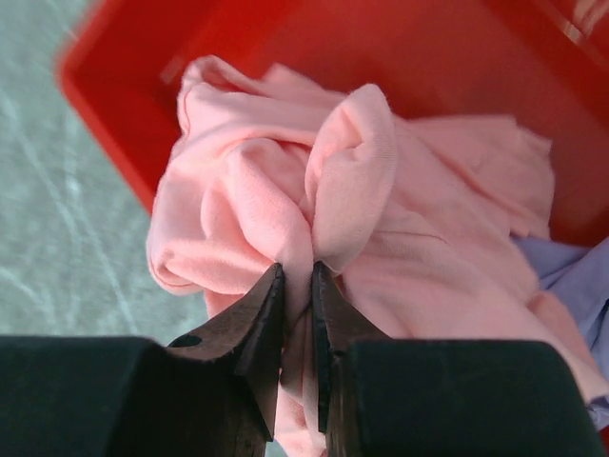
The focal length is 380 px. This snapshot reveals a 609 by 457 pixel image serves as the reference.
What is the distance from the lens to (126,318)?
372 mm

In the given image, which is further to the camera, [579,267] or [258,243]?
[579,267]

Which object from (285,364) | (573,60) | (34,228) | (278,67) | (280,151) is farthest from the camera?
(34,228)

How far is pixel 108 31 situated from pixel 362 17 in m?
0.181

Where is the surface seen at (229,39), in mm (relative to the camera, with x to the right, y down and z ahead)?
(-67, -153, 305)

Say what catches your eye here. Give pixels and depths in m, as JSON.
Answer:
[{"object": "bunched pink shirt", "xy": [400, 238], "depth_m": 0.164}, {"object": "red tray", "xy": [428, 56], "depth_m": 0.259}]

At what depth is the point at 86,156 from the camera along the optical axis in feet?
1.208

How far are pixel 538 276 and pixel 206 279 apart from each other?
19.1 centimetres

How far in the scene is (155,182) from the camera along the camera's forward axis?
257 millimetres

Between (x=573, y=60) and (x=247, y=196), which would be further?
(x=573, y=60)

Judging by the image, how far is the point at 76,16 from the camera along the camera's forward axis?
355 millimetres

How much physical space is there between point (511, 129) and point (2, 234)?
20.33 inches

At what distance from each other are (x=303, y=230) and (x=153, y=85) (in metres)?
0.258

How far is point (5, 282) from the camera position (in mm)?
425

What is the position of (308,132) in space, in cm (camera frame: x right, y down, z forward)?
(-0.1, -3.9, 15.4)

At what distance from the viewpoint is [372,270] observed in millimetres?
159

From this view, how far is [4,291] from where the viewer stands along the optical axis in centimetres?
42.7

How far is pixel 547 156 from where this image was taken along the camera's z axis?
23.8 cm
